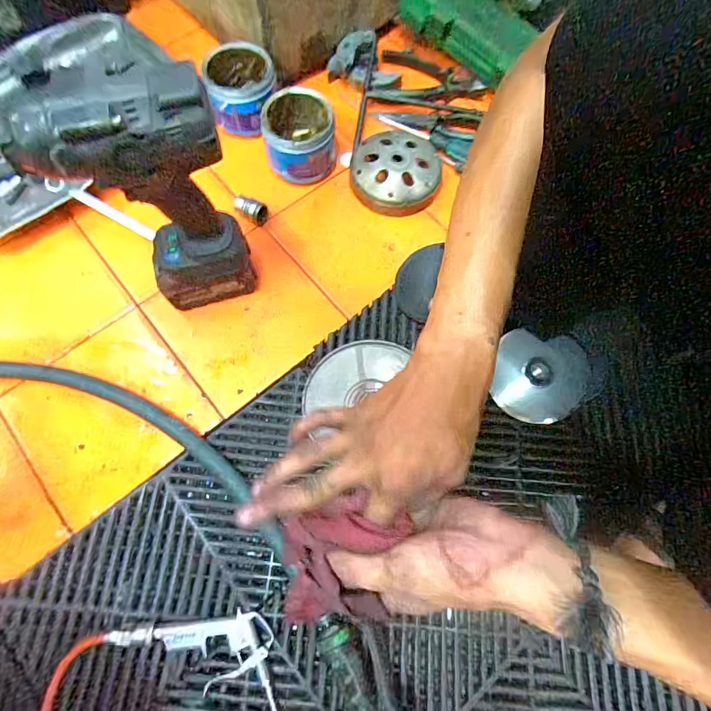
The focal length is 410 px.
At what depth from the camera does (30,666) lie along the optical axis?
0.411 metres

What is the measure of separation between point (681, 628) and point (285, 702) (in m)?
0.364

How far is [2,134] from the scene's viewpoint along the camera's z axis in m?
0.307

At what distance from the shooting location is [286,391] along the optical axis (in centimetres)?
51.2

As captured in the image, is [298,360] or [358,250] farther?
[358,250]

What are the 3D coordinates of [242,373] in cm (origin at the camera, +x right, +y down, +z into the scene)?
(-14.2, 2.3, 52.1)

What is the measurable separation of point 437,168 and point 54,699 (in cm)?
74.8

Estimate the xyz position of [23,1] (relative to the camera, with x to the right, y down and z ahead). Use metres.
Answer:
(-0.518, -0.552, 0.647)

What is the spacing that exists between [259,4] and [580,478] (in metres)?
0.735

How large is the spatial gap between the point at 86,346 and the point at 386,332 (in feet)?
1.270

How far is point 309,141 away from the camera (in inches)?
21.50

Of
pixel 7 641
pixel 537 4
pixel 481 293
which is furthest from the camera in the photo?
pixel 537 4

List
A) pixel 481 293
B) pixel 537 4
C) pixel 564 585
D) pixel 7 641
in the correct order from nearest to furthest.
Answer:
pixel 564 585
pixel 481 293
pixel 7 641
pixel 537 4

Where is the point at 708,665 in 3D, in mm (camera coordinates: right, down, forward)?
(196, 172, 231)

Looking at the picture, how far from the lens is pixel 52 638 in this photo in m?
0.422

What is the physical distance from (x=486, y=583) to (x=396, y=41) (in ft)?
2.646

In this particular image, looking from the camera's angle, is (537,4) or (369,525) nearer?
(369,525)

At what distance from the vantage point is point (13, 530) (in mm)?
460

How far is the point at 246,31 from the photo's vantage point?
61.2cm

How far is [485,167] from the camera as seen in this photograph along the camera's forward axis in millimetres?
314

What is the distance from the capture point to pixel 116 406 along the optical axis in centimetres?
49.8

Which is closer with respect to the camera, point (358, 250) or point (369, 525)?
point (369, 525)

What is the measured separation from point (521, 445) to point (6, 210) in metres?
0.753
